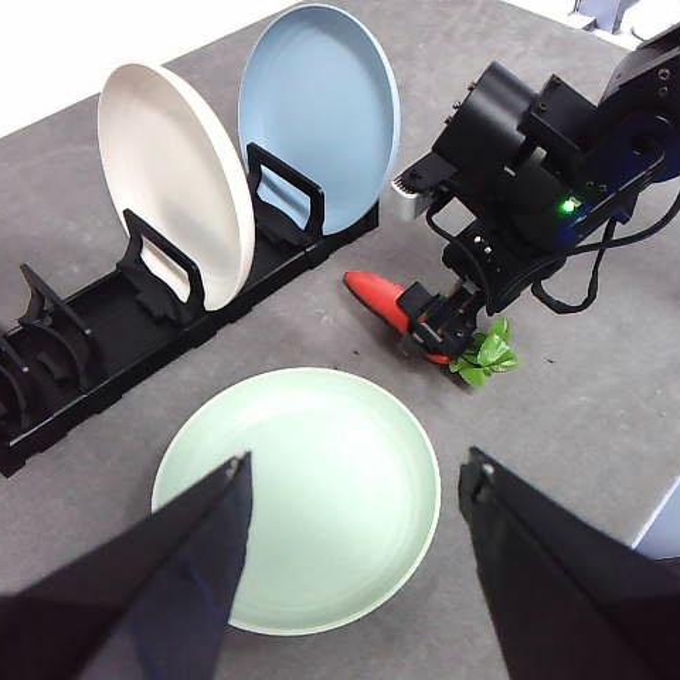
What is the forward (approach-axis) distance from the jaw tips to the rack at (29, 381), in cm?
Roughly 32.9 cm.
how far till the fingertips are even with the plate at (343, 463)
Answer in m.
Roughly 0.307 m.
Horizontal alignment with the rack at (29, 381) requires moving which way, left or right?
Left.
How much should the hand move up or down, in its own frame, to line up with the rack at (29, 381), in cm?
12.7 cm down.
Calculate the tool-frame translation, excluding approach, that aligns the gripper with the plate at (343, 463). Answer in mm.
12 mm to the left, then 185 mm down.
